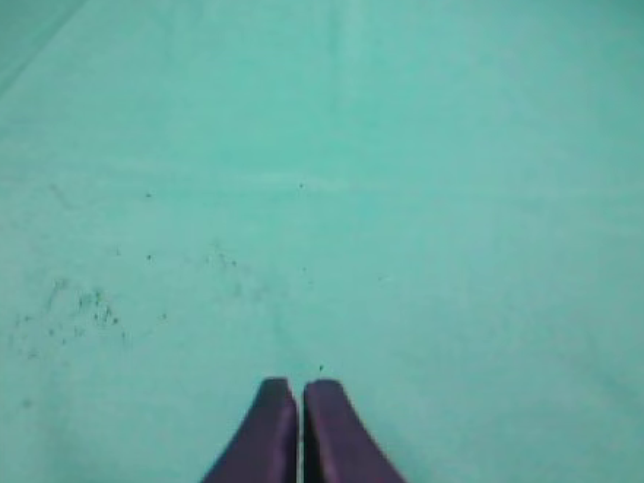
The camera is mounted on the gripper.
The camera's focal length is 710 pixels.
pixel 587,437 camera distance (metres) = 0.262
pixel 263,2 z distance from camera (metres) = 0.589
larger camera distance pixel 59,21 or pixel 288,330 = pixel 59,21
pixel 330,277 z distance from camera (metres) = 0.333
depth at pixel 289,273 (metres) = 0.338
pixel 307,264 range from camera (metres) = 0.341
